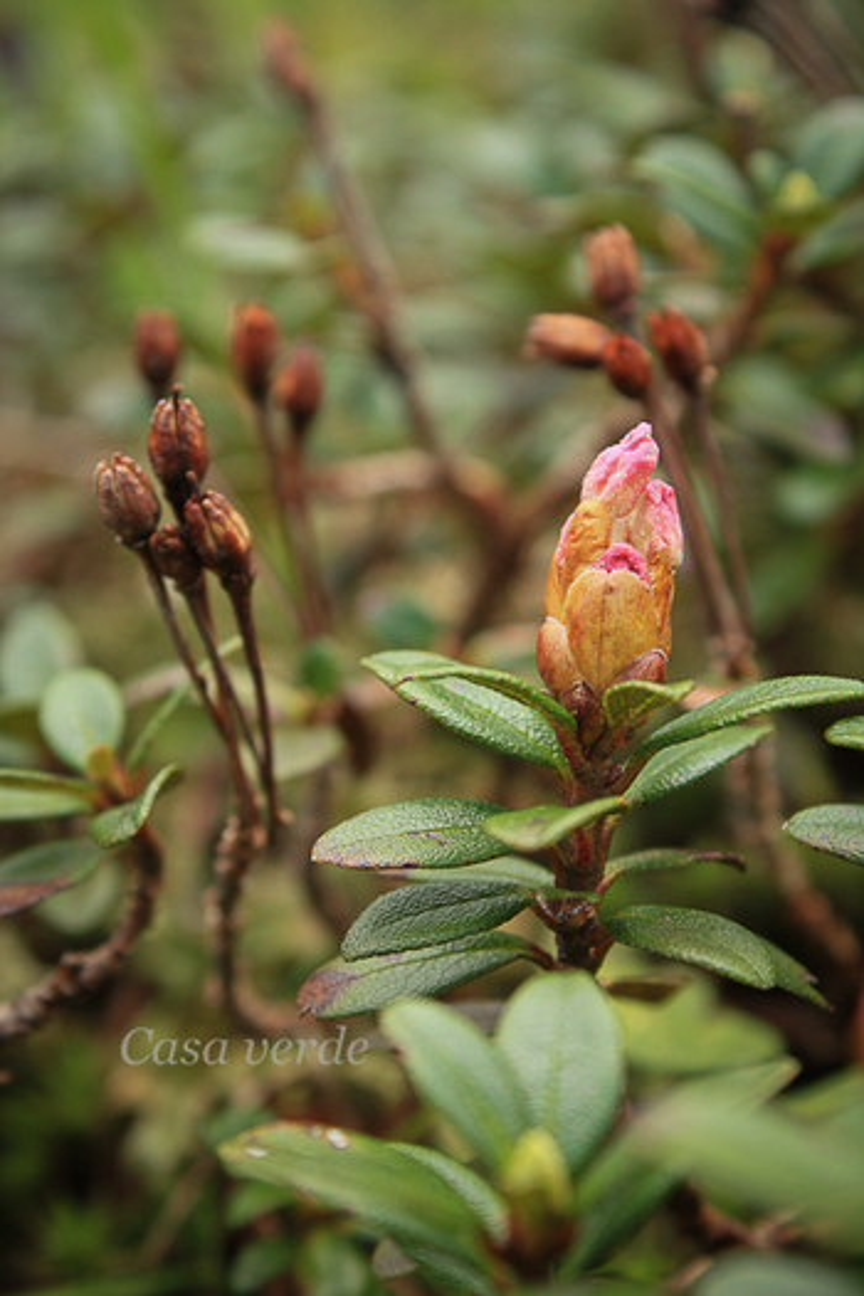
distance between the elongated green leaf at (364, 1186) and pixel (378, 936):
2.2 cm
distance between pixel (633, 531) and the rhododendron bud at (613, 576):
0.6 cm
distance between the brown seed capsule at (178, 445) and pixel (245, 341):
4.0 cm
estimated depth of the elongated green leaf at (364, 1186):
9.6 cm
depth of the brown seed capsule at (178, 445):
12.4 cm
